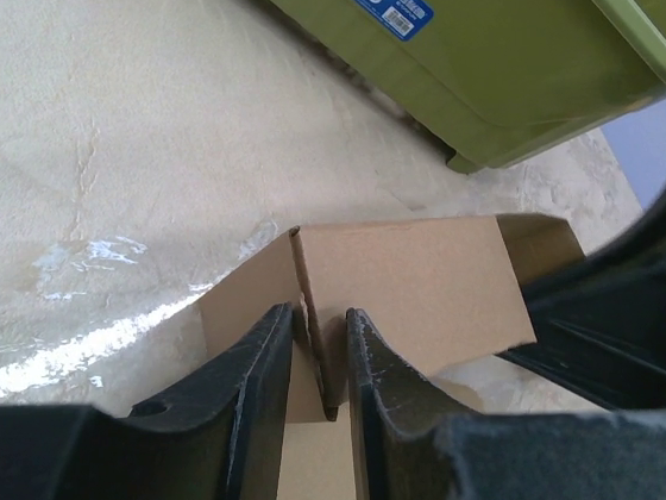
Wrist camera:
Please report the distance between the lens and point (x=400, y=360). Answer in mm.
approx. 98 millimetres
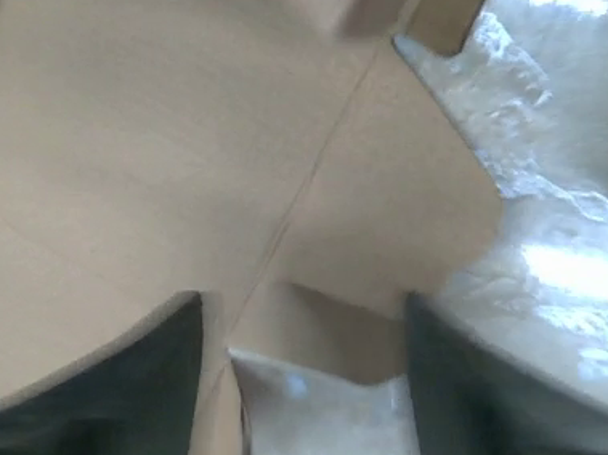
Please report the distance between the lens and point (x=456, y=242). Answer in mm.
approx. 167 millimetres
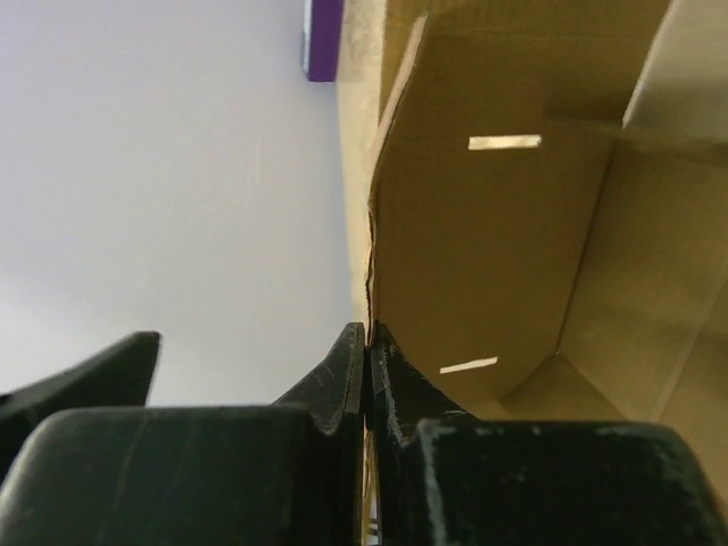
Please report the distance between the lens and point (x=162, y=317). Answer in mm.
approx. 625 millimetres
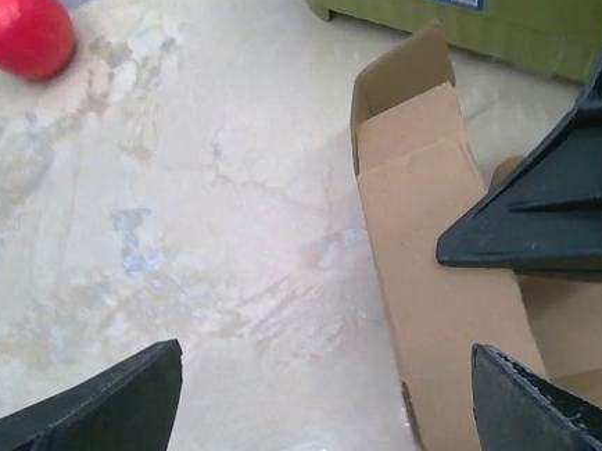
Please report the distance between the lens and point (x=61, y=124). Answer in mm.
approx. 480 millimetres
